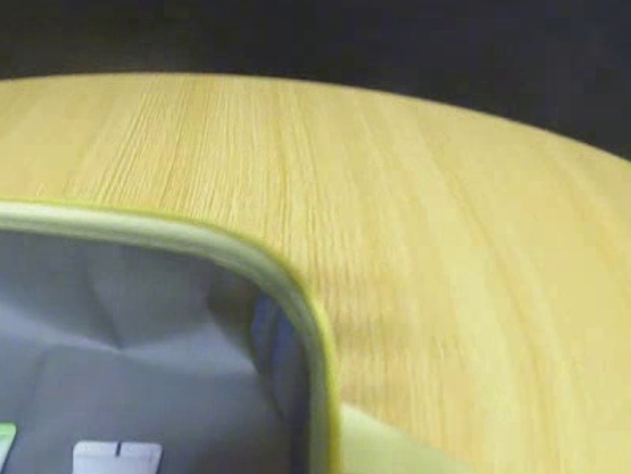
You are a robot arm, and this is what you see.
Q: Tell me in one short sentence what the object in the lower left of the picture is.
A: It looks like an open container or case with a yellow-green rim and a dark grey interior.
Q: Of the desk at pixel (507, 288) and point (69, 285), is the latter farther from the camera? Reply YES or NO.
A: NO
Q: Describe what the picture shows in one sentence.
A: A container-like object with a yellow-green rounded rim and a grey interior is on a light wooden table with a curved edge, against a dark background.
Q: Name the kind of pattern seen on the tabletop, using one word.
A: Woodgrain
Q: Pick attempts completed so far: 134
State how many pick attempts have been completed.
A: 134 pick attempts
